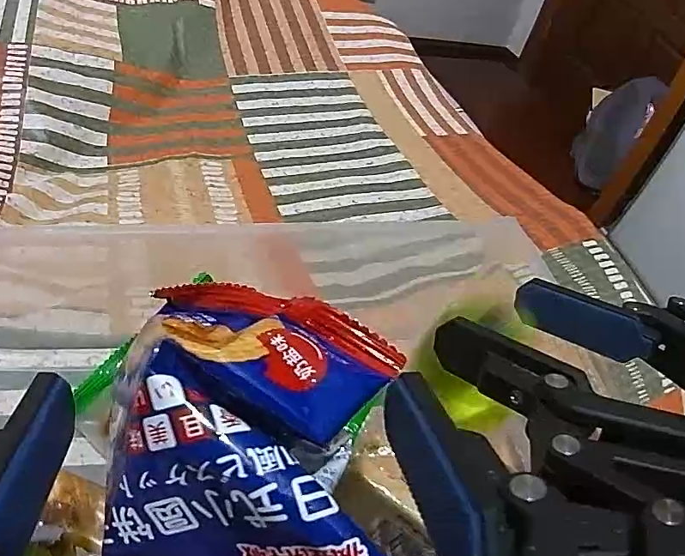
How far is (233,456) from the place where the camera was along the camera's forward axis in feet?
0.325

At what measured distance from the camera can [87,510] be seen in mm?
137

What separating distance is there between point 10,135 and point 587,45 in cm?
209.7

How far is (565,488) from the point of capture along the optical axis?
3.99 inches

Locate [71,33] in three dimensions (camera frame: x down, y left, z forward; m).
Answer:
(-0.217, 0.230, 0.382)

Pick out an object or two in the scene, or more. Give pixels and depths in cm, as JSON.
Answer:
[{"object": "green lid", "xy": [468, 407], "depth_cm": 17.8}]

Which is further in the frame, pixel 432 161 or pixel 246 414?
pixel 432 161

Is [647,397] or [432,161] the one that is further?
[432,161]

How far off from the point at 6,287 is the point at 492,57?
91.96 inches

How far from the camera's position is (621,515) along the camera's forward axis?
7.6 centimetres

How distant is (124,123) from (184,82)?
0.266 ft

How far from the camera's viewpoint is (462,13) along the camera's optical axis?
6.280 feet

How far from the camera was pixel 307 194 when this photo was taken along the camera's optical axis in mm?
385

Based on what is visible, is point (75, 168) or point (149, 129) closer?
point (75, 168)

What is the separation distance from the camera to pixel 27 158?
324 mm

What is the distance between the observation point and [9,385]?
0.191 meters

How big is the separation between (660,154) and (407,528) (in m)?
1.313

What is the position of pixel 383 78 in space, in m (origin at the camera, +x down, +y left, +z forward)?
(-0.204, -0.048, 0.521)
